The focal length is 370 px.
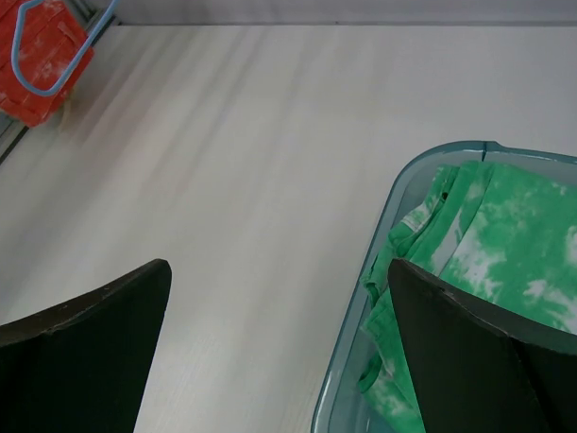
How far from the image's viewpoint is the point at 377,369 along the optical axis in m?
0.33

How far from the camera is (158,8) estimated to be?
2.661 ft

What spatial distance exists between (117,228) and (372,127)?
0.41m

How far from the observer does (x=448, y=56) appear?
55.1 cm

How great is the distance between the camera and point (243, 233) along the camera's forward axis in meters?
0.50

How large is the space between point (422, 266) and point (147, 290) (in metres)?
0.26

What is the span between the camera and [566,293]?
28.2 centimetres

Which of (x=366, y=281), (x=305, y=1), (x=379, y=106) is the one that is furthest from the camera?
(x=305, y=1)

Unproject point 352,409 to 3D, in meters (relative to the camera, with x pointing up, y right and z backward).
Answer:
(-0.176, 0.058, -0.335)

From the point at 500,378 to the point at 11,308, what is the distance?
66.3 cm

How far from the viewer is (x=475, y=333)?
83 mm

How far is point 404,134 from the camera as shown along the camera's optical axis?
1.654 ft

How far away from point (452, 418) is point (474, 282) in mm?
250

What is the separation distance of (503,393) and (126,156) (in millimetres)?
666

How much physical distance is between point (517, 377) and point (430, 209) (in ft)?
0.94

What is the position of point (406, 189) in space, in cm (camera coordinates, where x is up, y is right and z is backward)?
(2.7, 12.0, -37.5)

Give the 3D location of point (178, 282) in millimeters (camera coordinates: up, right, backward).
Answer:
(-87, -145, -489)

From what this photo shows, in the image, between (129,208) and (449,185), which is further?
(129,208)

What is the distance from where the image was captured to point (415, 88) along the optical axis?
0.54m

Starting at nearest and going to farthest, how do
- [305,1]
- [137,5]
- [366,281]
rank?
[366,281], [305,1], [137,5]

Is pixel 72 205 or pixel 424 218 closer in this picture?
pixel 424 218

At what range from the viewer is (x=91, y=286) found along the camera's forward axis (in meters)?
0.52

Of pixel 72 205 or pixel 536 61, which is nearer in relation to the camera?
pixel 536 61
